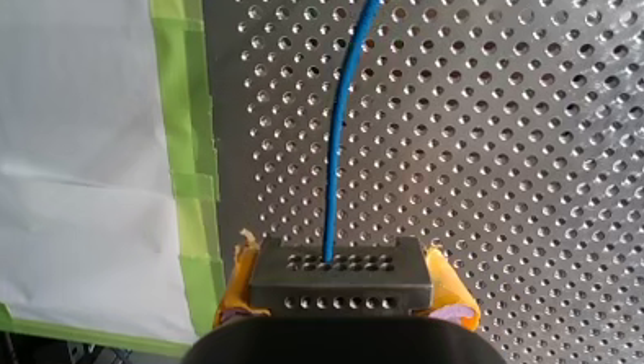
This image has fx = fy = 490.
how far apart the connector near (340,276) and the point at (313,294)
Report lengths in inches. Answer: 0.3 inches or so.
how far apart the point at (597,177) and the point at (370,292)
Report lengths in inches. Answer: 12.3 inches or so.
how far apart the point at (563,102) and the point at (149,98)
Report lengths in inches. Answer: 12.2 inches or so.
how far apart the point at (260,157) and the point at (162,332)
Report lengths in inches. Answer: 10.3 inches or so.
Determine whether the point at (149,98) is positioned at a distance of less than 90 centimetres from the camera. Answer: yes
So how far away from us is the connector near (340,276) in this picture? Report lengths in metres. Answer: 0.113 metres, roughly.
